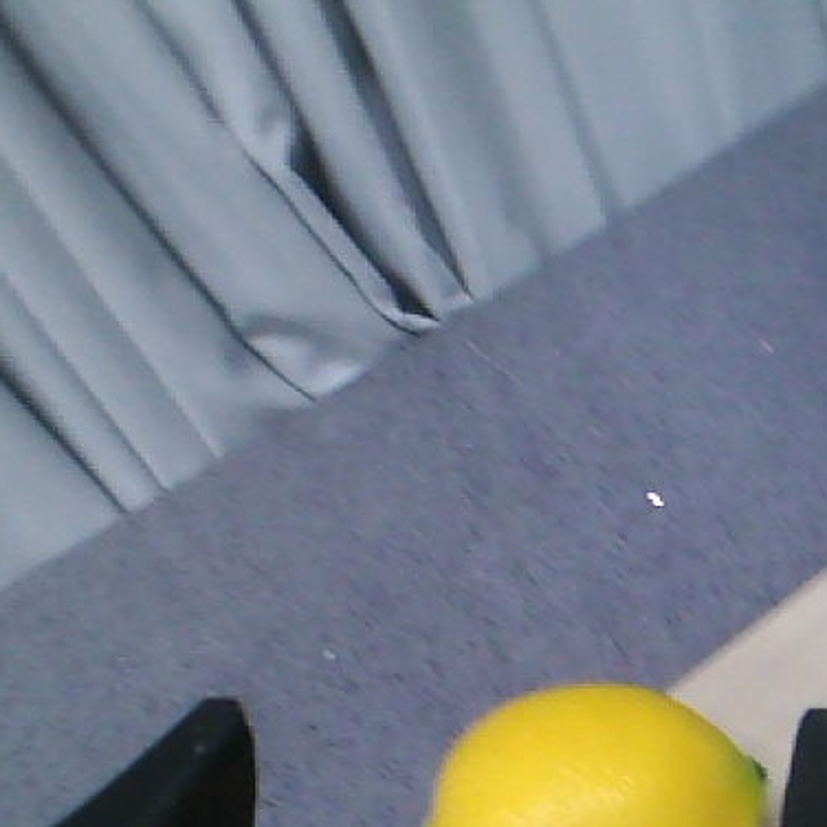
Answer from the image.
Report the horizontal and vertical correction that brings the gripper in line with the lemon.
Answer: 0.7 inches right, then 3.8 inches down
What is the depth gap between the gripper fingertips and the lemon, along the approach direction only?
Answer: 4.5 inches
